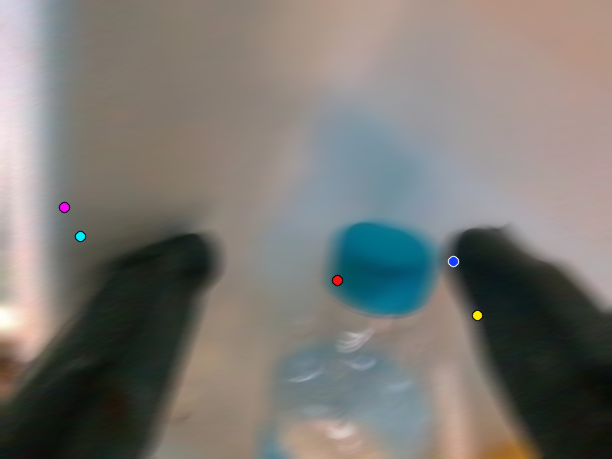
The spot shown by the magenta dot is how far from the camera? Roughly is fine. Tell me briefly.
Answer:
Close to 7cm.
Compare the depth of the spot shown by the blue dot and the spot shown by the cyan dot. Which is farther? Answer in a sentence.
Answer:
It would be the spot shown by the blue dot.
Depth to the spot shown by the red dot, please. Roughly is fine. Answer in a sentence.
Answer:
It's about 10cm away.
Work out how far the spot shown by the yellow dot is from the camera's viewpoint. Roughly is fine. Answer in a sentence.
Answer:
The spot shown by the yellow dot sits about 9cm away.
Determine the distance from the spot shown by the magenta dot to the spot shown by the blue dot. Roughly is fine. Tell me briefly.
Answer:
About 8cm.
